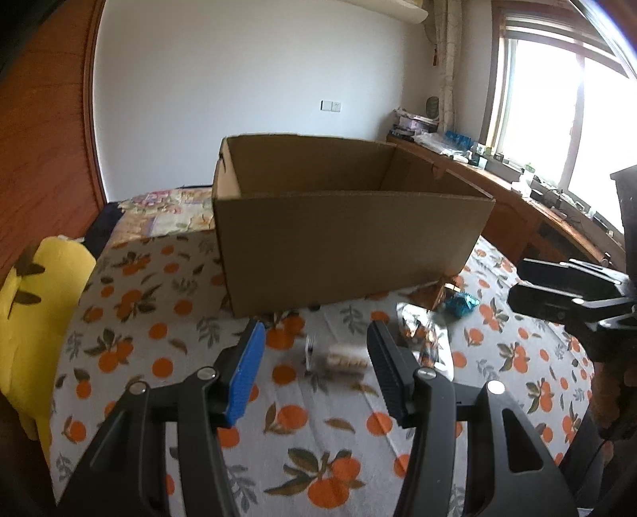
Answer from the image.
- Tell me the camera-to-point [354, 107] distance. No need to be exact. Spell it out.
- Six feet
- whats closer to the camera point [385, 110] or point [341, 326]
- Point [341, 326]
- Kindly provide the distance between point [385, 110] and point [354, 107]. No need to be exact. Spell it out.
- One foot
